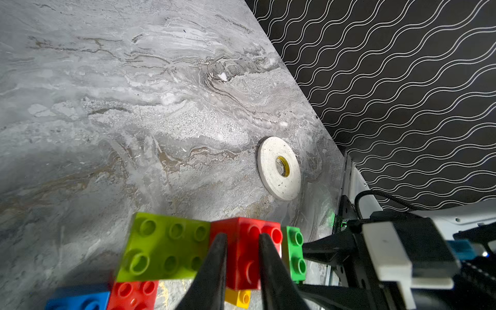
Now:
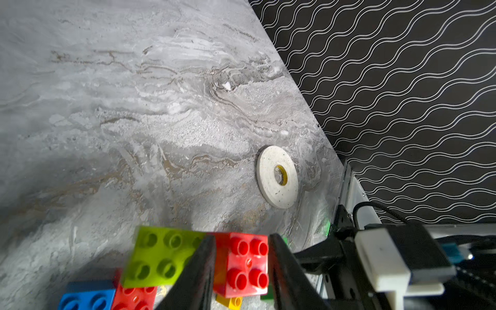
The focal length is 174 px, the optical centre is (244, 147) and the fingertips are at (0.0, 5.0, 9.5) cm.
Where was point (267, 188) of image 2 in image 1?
[270, 180]
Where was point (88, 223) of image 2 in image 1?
[77, 221]
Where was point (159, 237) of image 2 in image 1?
[158, 224]
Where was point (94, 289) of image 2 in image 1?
[84, 294]
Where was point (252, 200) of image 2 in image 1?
[255, 192]
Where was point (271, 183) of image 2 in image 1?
[274, 175]
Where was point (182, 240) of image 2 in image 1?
[184, 228]
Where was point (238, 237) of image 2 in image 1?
[248, 222]
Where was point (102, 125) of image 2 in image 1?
[90, 116]
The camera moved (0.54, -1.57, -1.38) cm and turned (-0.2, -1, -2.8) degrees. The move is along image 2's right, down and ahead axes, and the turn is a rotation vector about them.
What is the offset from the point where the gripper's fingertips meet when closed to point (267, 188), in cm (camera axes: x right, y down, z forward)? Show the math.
Match in image 1: (270, 180)
Lens distortion: small
With the camera's turn undone = (270, 180) rotated by (0.2, 1, 2.8) degrees = (271, 181)
Parallax in y = 181 − 188 = -7 px, too small to triangulate
Depth ≈ 32.3 cm
Right of the camera ≈ 4.4 cm
Down from the camera ≈ 7.3 cm
From the fingertips = (right, down, depth) − fingertips = (4.4, 7.3, 32.3) − (0.0, 5.0, 9.5) = (4.4, 2.3, 22.8) cm
Would the fingertips close on that exact spot? no
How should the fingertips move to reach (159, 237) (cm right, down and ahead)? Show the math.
Match in image 1: (158, 224)
Lens distortion: small, but non-square pixels can throw off triangulation
Depth ≈ 10.7 cm
Right of the camera ≈ -5.2 cm
Down from the camera ≈ 5.2 cm
From the fingertips = (right, down, depth) − fingertips = (-5.2, 5.2, 10.7) − (0.0, 5.0, 9.5) = (-5.2, 0.2, 1.2) cm
Would the fingertips close on that exact spot? no
